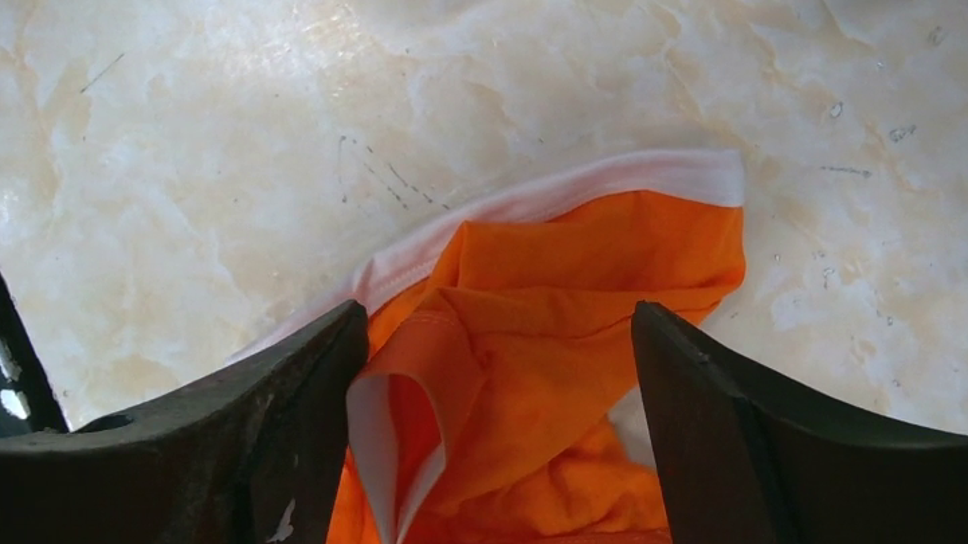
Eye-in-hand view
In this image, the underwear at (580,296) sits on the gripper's right.
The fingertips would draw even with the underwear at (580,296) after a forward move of 2 centimetres.
